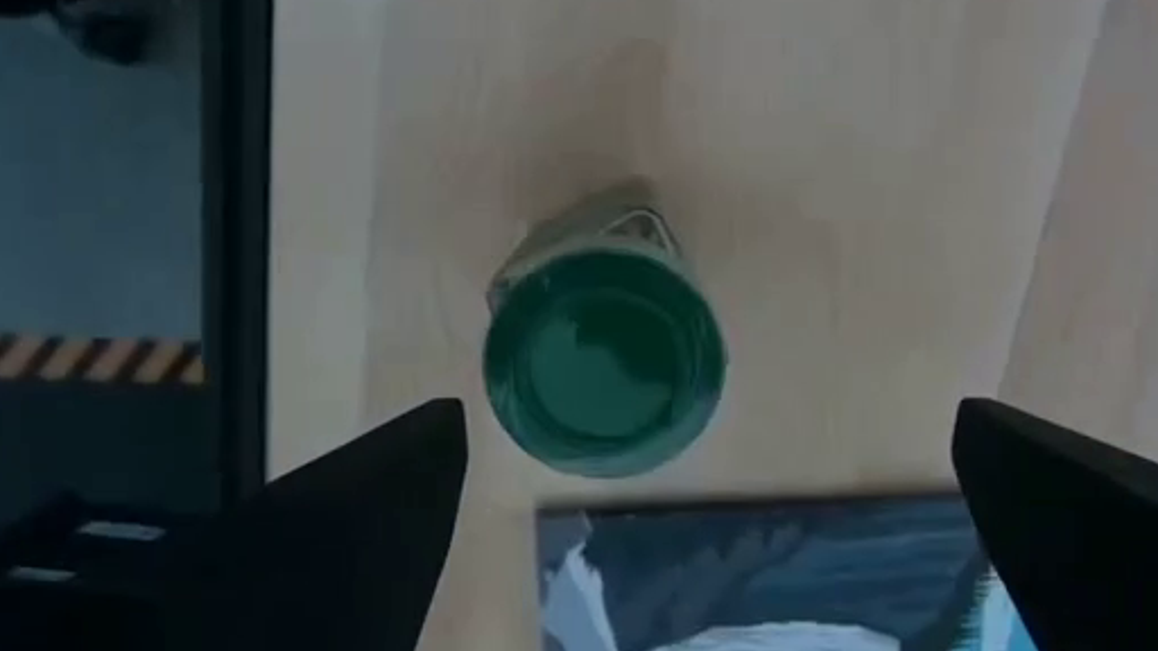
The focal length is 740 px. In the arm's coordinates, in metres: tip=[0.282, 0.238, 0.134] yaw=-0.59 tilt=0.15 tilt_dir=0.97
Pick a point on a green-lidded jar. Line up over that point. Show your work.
Green-lidded jar: pixel (602, 358)
Spot straight below the gripper: (702, 386)
Gap right in the picture ≈ -0.017 m
Gap up in the picture ≈ 0.006 m
Picture right, in the arm's axes = (cos(yaw), sin(yaw)) = (cos(-0.59), sin(-0.59)) = (0.831, -0.556)
Picture up, in the arm's axes = (-sin(yaw), cos(yaw)) = (0.556, 0.831)
Move = gap right × picture right + gap up × picture up = -0.017 × (0.831, -0.556) + 0.006 × (0.556, 0.831) = (-0.011, 0.014) m
New position = tip + move = (0.282, 0.238) + (-0.011, 0.014) = (0.271, 0.252) m
Distance to move = √((-0.011)² + 0.014²) = 0.018 m
Lined up before moving (within 0.02 m)? 0.018 < 0.02, so yes
